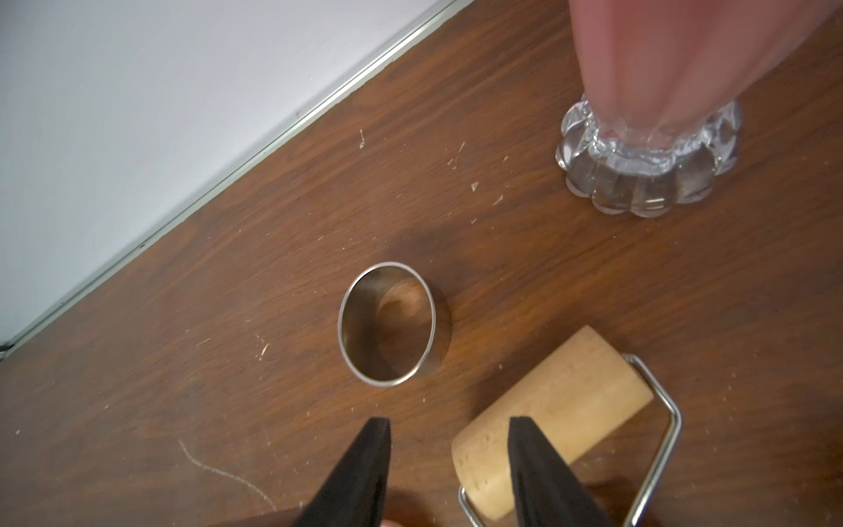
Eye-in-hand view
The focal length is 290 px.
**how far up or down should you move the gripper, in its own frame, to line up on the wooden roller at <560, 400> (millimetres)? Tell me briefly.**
Shift 25 mm down.

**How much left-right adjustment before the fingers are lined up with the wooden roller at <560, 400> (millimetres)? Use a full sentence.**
In the left-right direction, the wooden roller at <560, 400> is displaced from the claw by 57 mm right.

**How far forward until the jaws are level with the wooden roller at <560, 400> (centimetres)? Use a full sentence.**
Along where the gripper points, the separation between its tips and the wooden roller at <560, 400> is 3.5 cm.

